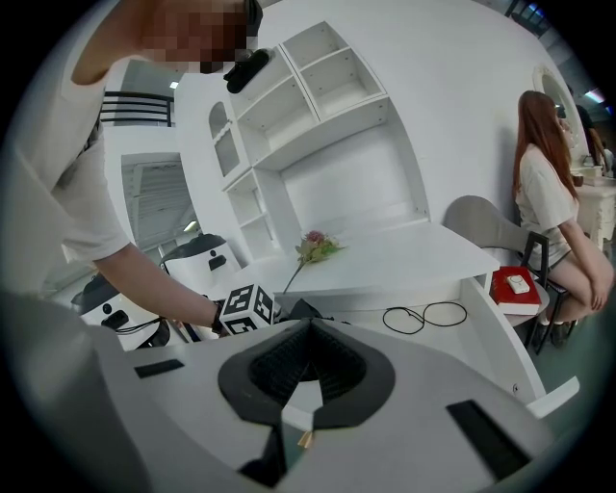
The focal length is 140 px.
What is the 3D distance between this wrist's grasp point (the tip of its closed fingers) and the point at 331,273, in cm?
26.7

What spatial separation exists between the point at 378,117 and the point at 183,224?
6.51m

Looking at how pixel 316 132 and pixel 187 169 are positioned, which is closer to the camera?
pixel 316 132

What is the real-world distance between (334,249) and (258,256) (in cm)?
62.3

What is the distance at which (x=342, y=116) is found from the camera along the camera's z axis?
0.47 m

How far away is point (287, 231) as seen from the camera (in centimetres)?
84.6

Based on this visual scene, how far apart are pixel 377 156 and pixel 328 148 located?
0.27 metres

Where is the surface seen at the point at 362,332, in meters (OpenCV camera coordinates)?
(0.034, 0.056, 0.084)

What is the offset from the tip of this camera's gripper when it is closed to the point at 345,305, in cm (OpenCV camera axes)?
(10.1, 10.7, 26.9)

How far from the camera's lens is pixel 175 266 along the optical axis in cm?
81.3

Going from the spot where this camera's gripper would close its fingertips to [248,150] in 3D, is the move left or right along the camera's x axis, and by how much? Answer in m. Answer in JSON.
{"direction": "left", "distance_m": 0.329}

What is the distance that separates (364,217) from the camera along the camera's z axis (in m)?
0.78

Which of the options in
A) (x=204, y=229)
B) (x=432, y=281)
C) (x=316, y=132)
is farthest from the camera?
(x=204, y=229)

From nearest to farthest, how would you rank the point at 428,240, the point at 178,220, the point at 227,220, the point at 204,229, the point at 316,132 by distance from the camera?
the point at 428,240
the point at 316,132
the point at 227,220
the point at 204,229
the point at 178,220

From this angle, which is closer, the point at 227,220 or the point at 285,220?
the point at 285,220

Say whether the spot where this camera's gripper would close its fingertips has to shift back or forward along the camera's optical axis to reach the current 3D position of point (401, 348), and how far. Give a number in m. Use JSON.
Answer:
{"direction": "back", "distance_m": 0.045}

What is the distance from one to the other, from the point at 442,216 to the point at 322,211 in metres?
0.68

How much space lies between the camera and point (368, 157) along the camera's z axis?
0.66 metres

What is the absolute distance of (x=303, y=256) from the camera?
0.51 meters

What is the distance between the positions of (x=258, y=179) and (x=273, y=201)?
0.15m

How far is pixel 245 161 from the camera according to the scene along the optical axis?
0.67 metres

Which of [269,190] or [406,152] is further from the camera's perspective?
[269,190]

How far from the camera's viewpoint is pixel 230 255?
117.1 cm

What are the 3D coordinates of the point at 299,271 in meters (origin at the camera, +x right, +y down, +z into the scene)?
(-0.035, 0.077, 0.459)

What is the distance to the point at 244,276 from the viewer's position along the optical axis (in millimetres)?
654

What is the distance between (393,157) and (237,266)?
4.531ft

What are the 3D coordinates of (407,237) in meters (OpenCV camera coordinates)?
(0.307, -0.031, 0.410)
